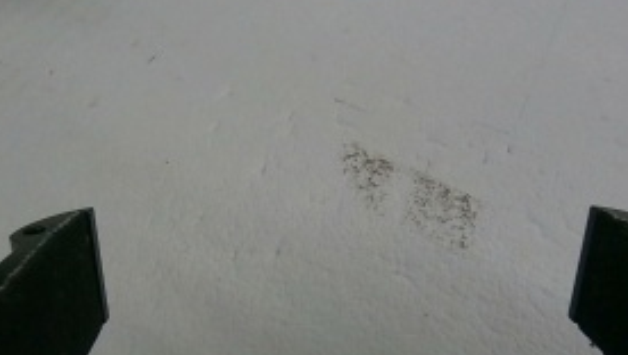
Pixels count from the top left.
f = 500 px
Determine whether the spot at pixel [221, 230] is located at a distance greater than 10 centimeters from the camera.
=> yes
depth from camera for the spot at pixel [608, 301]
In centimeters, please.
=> 8.8 centimeters
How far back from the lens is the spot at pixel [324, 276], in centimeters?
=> 15.2 centimeters
